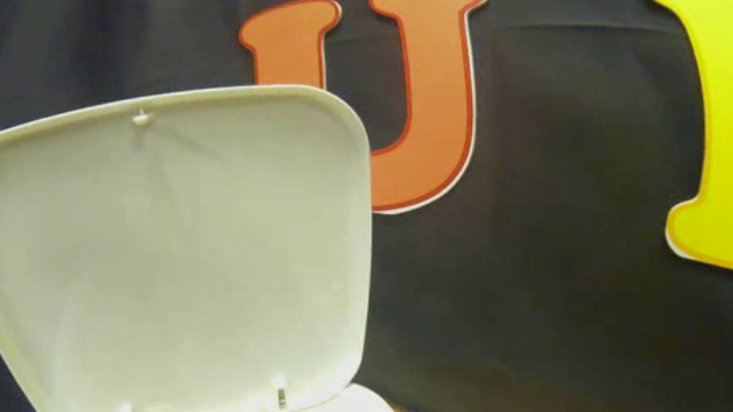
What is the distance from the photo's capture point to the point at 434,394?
18.61 inches

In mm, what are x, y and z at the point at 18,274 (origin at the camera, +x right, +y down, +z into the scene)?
(-154, 26, 149)

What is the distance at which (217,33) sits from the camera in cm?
58.8

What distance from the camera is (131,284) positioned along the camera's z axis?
0.579 ft

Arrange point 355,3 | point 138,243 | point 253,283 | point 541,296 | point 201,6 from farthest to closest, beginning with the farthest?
point 201,6 → point 355,3 → point 541,296 → point 253,283 → point 138,243

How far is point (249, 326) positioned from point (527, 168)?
0.292 meters

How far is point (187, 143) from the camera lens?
170 millimetres

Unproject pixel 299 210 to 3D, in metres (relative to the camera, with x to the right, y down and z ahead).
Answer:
(-0.030, 0.002, 0.200)

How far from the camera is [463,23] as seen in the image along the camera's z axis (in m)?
0.395

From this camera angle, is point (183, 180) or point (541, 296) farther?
point (541, 296)

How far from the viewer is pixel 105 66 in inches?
25.00

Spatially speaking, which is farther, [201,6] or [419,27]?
[201,6]

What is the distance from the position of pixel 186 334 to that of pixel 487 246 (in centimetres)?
30.5

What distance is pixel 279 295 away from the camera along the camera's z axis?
209mm

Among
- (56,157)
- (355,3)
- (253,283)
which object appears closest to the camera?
(56,157)

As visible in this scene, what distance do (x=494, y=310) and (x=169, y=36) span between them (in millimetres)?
634

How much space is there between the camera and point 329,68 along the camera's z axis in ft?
1.649

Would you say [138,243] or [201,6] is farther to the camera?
[201,6]

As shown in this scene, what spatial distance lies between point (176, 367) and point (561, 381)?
37.7cm

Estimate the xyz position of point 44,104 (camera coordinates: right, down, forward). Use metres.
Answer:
(-0.493, -0.230, 0.562)

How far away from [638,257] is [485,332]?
18.3cm

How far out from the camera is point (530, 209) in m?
0.387

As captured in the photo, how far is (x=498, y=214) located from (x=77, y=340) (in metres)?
0.361
